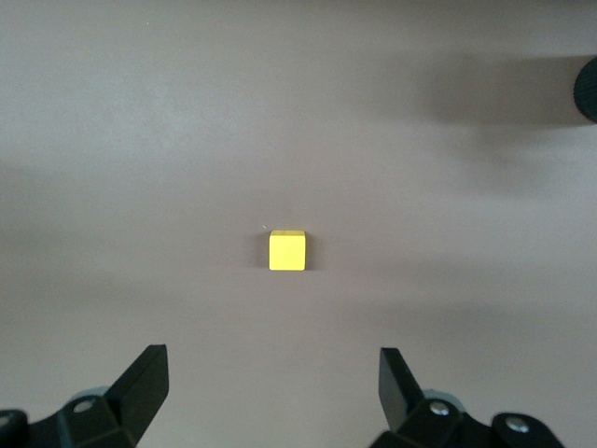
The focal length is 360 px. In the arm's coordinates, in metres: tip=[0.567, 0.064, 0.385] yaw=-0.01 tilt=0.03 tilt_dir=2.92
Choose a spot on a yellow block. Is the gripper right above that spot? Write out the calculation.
Yellow block: at (286, 243)
Where the gripper would land: (298, 241)
Gap right in the picture ≈ -0.017 m
Gap up in the picture ≈ -0.002 m
Picture right, in the arm's axes = (cos(yaw), sin(yaw)) = (cos(-0.01), sin(-0.01)) = (1.000, -0.010)
Picture up, in the arm's axes = (-sin(yaw), cos(yaw)) = (0.010, 1.000)
Move = gap right · picture right + gap up · picture up = -0.017 · (1.000, -0.010) + (-0.002) · (0.010, 1.000) = (-0.017, -0.002) m
New position = tip + move = (0.567, 0.064) + (-0.017, -0.002) = (0.550, 0.062) m
Length of the move = √((-0.017)² + (-0.002)²) = 0.017 m
Lined up (within 0.02 m)? 0.017 < 0.02, so yes
